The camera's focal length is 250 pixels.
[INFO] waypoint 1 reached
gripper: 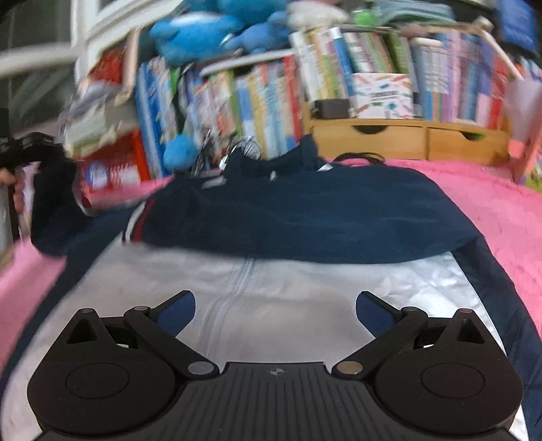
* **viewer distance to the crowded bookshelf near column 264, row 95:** 0.471 m
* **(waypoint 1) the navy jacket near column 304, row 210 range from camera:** 0.268 m
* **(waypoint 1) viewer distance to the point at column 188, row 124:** 0.493 m
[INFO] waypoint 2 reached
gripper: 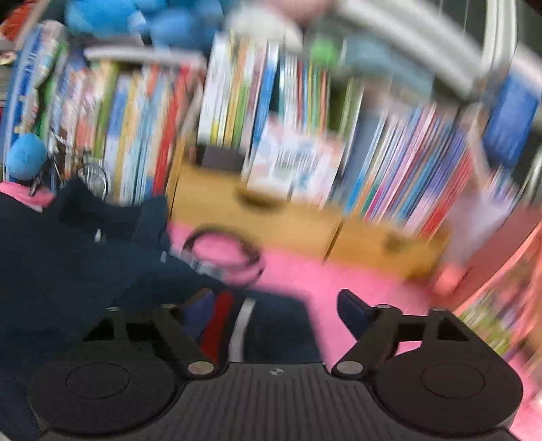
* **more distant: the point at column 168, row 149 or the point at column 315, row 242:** the point at column 315, row 242
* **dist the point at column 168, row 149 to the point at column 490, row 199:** 0.509 m
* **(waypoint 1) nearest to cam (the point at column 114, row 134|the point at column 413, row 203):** the point at column 413, row 203
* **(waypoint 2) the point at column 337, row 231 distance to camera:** 0.368 m
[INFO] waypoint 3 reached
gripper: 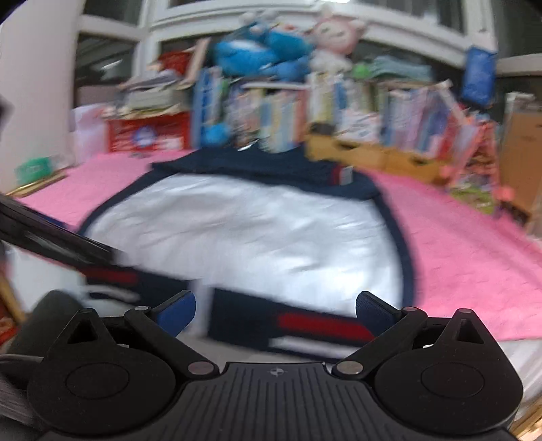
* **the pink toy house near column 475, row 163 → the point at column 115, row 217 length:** 0.751 m
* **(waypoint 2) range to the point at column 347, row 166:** 0.372 m
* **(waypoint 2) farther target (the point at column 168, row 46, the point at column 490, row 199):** the point at column 490, row 199
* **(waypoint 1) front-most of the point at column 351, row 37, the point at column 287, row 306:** the point at column 287, row 306
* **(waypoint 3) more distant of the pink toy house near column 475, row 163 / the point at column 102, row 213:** the pink toy house near column 475, row 163
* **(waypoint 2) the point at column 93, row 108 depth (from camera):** 0.274 m
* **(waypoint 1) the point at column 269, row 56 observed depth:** 0.413 m
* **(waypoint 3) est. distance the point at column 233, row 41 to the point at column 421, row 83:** 0.600 m
